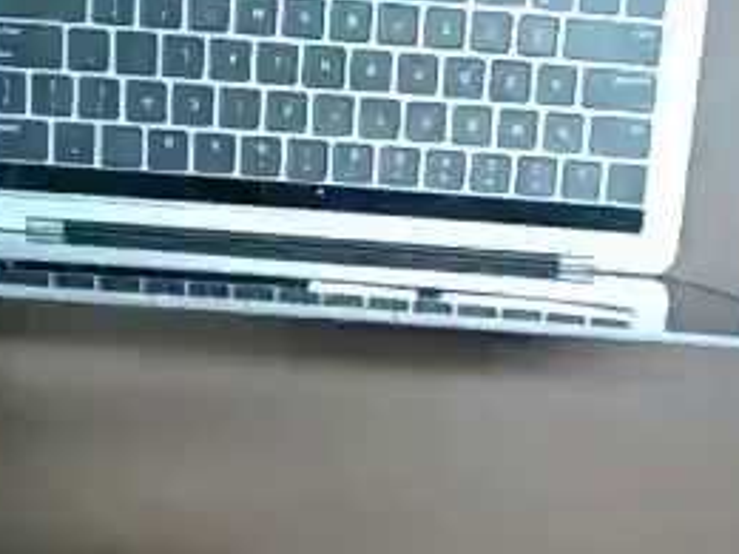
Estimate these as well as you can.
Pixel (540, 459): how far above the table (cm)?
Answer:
0.0 centimeters
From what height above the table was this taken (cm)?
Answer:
46.9 centimeters
